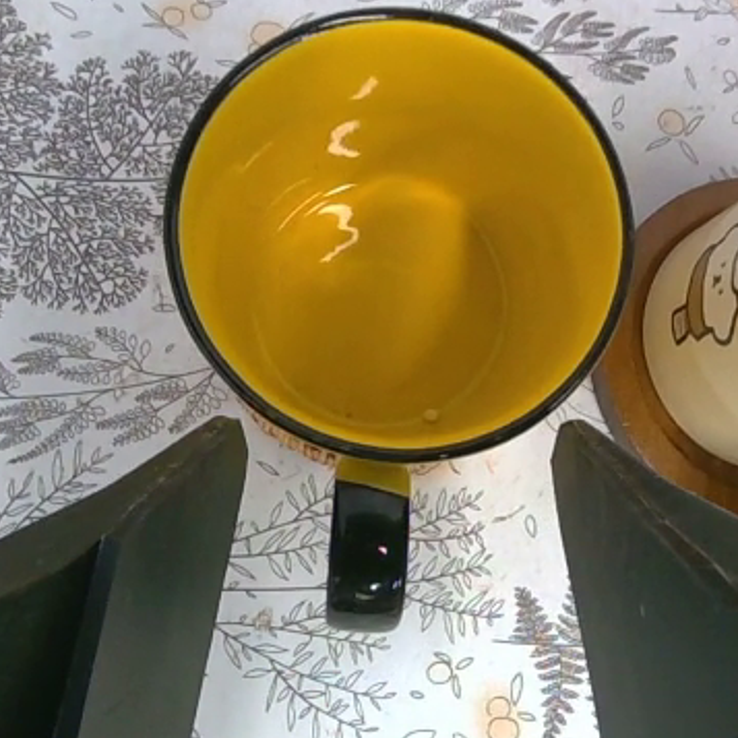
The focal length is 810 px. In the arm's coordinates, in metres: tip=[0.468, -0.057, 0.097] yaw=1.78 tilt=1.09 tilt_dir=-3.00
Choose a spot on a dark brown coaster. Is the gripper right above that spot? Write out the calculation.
Dark brown coaster: at (633, 410)
Going straight down, the gripper lands at: (396, 438)
Error right in the picture ≈ 0.079 m
Error up in the picture ≈ 0.015 m
Picture right, in the arm's axes = (cos(yaw), sin(yaw)) = (cos(1.78), sin(1.78)) = (-0.208, 0.978)
Picture up, in the arm's axes = (-sin(yaw), cos(yaw)) = (-0.978, -0.208)
Move = error right · picture right + error up · picture up = 0.079 · (-0.208, 0.978) + 0.015 · (-0.978, -0.208) = (-0.031, 0.074) m
Target = tip + move = (0.468, -0.057) + (-0.031, 0.074) = (0.437, 0.017) m
Distance to move = √((-0.031)² + 0.074²) = 0.080 m
Lined up (within 0.02 m)? 0.080 ≥ 0.02, so no
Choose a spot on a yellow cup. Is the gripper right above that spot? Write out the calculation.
Yellow cup: at (400, 213)
Going straight down, the gripper lands at: (396, 438)
Error right in the picture ≈ 0.009 m
Error up in the picture ≈ 0.070 m
Picture right, in the arm's axes = (cos(yaw), sin(yaw)) = (cos(1.78), sin(1.78)) = (-0.208, 0.978)
Picture up, in the arm's axes = (-sin(yaw), cos(yaw)) = (-0.978, -0.208)
Move = error right · picture right + error up · picture up = 0.009 · (-0.208, 0.978) + 0.070 · (-0.978, -0.208) = (-0.070, -0.006) m
Target = tip + move = (0.468, -0.057) + (-0.070, -0.006) = (0.398, -0.063) m
Distance to move = √((-0.070)² + (-0.006)²) = 0.070 m
Lined up (within 0.02 m)? 0.070 ≥ 0.02, so no
